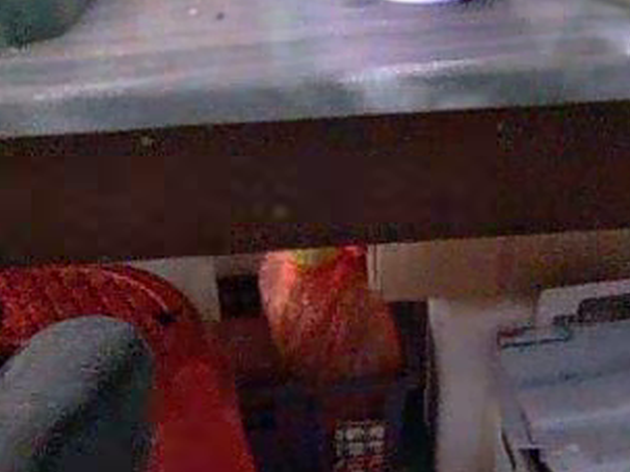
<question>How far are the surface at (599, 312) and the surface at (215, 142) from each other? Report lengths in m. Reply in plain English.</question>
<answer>That's roughly 0.679 m.</answer>
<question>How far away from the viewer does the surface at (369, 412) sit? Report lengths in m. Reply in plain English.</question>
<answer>About 1.048 m from the camera.</answer>
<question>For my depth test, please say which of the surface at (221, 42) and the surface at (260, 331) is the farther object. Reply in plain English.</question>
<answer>It would be the surface at (260, 331).</answer>
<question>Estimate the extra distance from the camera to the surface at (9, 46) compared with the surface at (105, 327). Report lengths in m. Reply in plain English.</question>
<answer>0.308 m farther.</answer>
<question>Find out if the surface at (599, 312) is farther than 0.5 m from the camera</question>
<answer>Yes.</answer>
